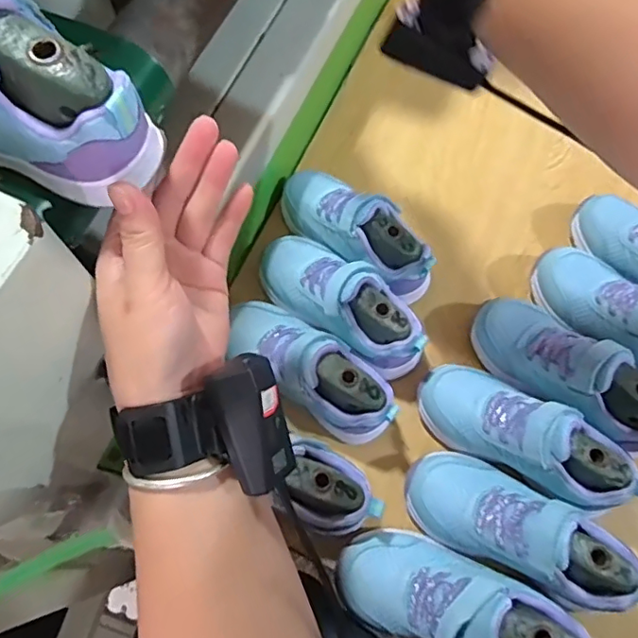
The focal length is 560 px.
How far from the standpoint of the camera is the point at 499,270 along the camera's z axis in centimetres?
56.5

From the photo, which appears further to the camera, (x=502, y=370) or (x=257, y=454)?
(x=502, y=370)

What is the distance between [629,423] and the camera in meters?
0.467

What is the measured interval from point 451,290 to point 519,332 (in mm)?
89

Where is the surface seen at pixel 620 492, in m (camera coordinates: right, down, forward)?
(0.218, 0.125, 0.434)

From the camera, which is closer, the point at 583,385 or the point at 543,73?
the point at 543,73

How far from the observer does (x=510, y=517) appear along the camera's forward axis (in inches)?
16.84

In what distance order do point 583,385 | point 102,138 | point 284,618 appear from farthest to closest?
point 583,385 > point 284,618 > point 102,138

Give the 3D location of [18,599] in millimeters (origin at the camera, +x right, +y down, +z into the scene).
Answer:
(-140, 130, 263)

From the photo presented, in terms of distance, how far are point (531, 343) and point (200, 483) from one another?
1.017 feet

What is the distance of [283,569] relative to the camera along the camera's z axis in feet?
1.063

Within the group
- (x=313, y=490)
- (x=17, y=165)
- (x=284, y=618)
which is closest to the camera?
(x=17, y=165)

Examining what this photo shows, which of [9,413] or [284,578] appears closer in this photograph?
[9,413]

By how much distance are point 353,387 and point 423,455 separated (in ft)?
0.364

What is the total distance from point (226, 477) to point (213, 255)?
0.418 ft

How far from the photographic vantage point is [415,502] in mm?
465

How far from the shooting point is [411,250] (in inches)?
19.27

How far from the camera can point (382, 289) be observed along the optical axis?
48.3cm

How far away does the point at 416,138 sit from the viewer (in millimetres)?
616

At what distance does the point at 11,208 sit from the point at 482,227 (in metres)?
0.464

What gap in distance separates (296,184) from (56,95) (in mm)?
320

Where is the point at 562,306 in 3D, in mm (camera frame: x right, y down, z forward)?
(219, -13, 521)

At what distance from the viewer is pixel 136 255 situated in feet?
0.919
